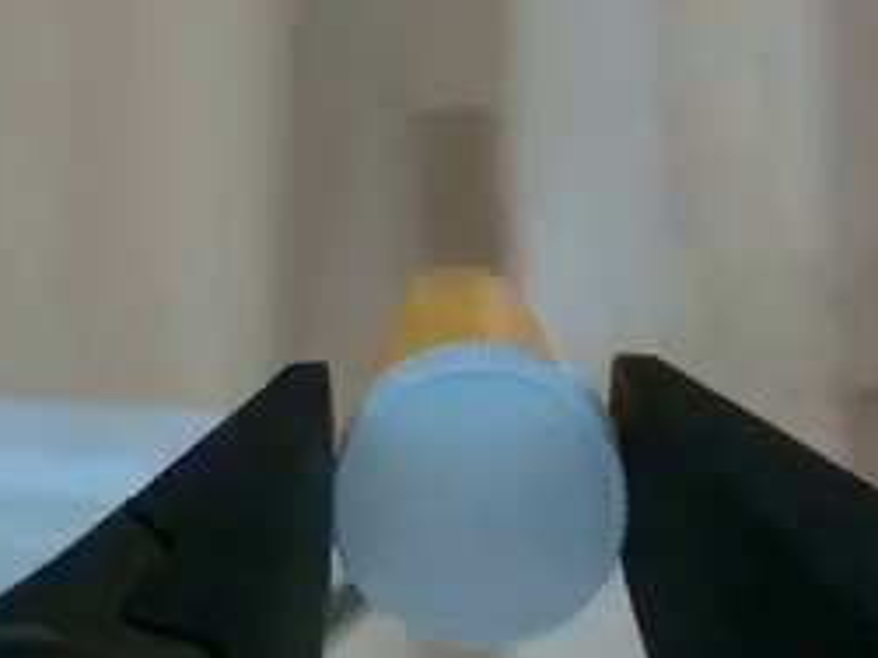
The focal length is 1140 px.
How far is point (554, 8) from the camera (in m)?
0.353
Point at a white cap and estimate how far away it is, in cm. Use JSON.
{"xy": [477, 470], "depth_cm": 9.6}
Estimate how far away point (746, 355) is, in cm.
33.2
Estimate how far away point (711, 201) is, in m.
0.337
